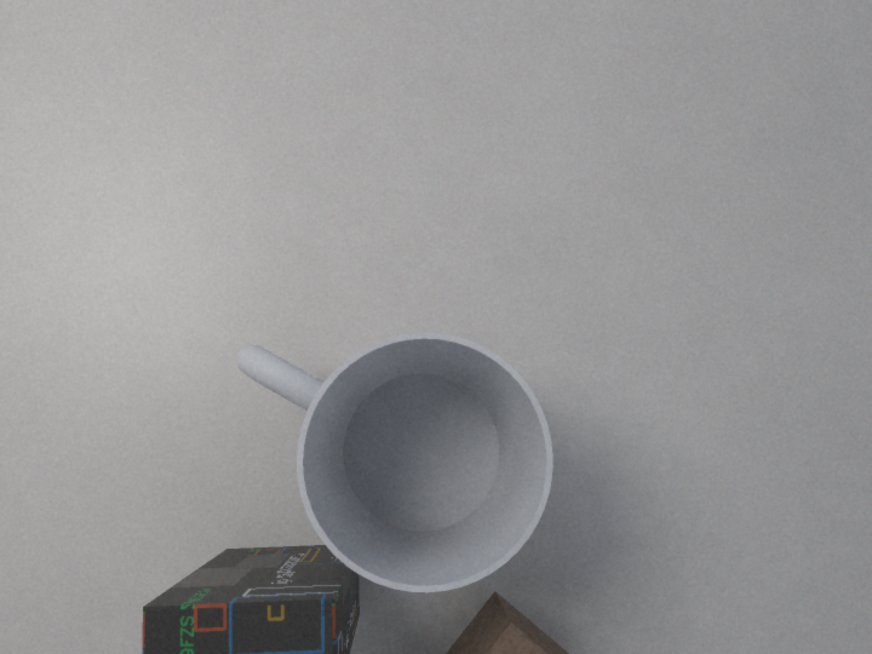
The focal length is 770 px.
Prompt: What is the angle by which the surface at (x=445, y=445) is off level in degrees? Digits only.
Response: 0

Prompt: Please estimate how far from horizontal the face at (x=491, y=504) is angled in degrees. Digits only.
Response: 82

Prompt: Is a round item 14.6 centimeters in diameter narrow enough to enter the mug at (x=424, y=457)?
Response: Nope

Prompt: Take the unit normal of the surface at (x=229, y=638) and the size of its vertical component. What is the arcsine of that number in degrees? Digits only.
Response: 90

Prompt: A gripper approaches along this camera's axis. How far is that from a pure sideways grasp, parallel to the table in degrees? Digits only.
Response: 83

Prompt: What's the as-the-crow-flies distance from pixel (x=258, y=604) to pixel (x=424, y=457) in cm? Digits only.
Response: 10.2

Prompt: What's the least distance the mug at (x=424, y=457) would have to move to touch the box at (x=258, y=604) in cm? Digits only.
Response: 0.5

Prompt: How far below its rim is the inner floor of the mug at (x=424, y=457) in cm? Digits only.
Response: 6.7

